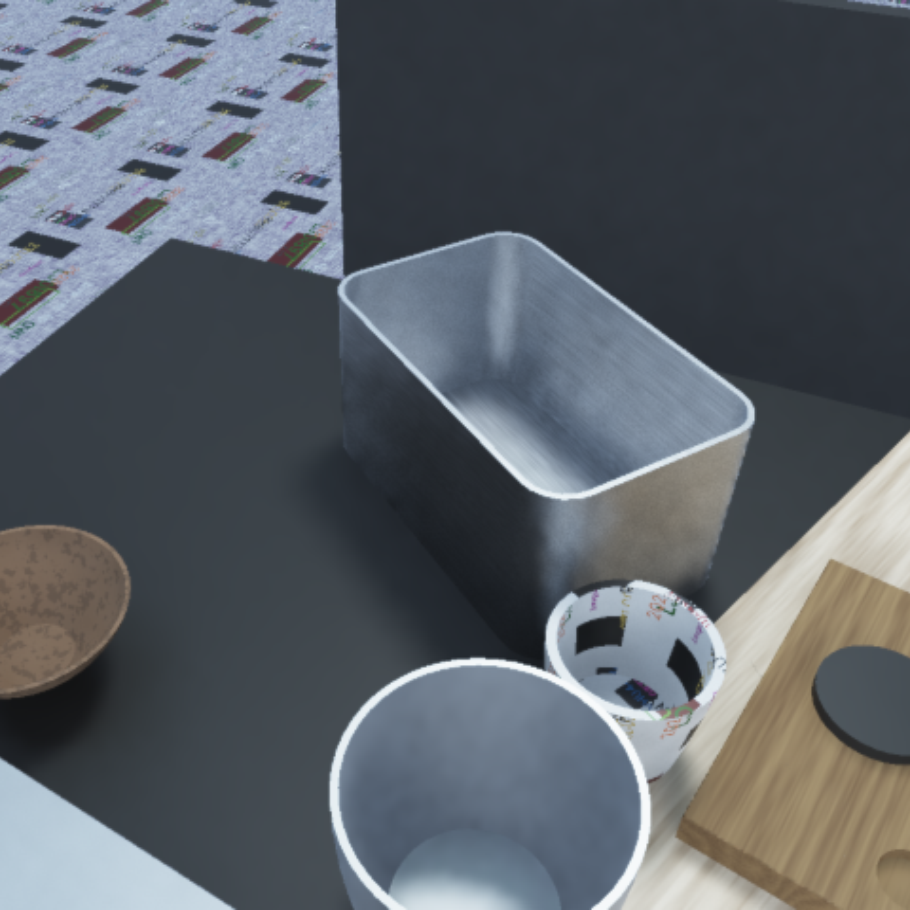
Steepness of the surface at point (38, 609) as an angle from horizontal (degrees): 43
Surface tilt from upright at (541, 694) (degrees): 1
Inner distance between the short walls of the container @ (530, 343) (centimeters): 18
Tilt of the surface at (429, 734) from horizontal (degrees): 82
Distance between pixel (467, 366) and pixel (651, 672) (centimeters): 22
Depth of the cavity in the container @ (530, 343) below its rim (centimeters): 9
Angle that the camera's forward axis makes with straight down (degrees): 49
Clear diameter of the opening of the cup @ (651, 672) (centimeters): 6
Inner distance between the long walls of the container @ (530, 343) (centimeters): 11
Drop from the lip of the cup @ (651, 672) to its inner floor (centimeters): 5
